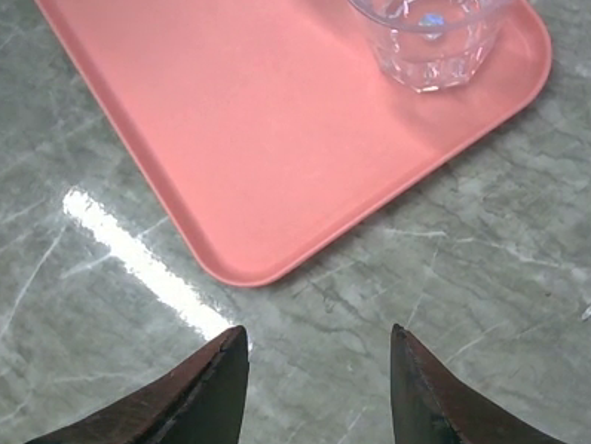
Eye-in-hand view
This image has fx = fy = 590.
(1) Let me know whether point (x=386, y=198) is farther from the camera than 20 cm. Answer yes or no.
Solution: Yes
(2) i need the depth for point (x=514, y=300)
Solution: Maybe 29.3 cm.
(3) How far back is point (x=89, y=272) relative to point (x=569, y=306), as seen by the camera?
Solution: My estimate is 6.6 cm.
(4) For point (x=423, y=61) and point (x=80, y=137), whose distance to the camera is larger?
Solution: Point (x=80, y=137) is more distant.
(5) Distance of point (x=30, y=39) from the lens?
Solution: Somewhere near 38.5 cm.
